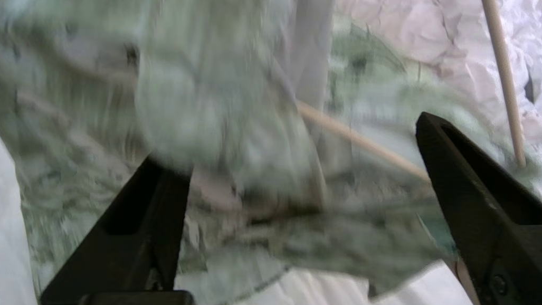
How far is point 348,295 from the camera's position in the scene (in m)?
0.581

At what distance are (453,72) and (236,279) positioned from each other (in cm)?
88.2

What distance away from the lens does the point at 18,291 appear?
433 millimetres

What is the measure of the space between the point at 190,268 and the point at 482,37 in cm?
101.8

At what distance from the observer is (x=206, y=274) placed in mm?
482

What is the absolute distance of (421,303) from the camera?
0.613m

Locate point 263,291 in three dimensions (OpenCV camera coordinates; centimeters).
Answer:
(-1.1, 20.4, 50.4)

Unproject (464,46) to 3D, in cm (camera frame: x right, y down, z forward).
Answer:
(58.1, -31.9, 100.2)

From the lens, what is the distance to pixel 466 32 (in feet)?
3.308

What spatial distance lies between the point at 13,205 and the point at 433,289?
71.2 centimetres

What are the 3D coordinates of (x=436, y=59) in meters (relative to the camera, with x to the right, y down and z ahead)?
(0.521, -0.292, 1.056)

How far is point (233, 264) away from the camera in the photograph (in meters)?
0.509

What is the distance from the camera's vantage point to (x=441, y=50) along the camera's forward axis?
1.045 m

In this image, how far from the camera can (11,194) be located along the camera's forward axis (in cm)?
47.9

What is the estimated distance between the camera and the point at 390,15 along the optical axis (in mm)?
1106
